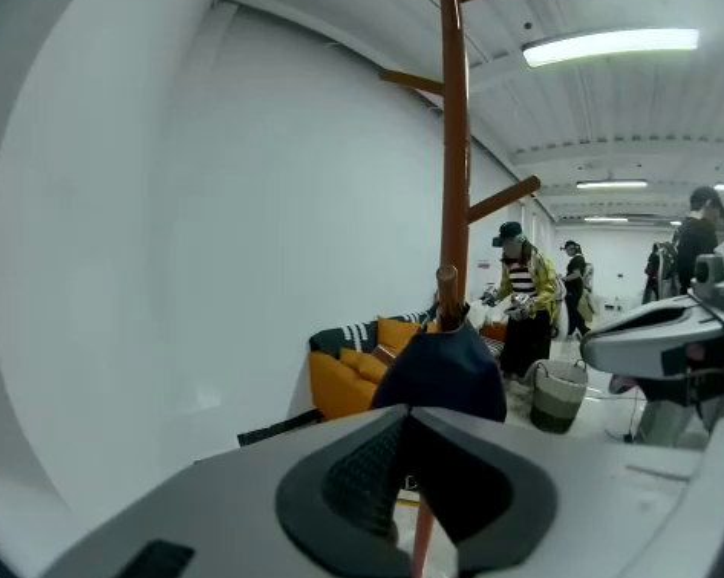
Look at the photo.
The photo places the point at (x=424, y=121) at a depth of 1.9 m.
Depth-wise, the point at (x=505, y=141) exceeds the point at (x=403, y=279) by 0.6 m.
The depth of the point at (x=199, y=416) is 1.1 m.
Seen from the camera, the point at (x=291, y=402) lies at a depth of 1.4 m.
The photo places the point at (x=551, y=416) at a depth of 1.1 m.
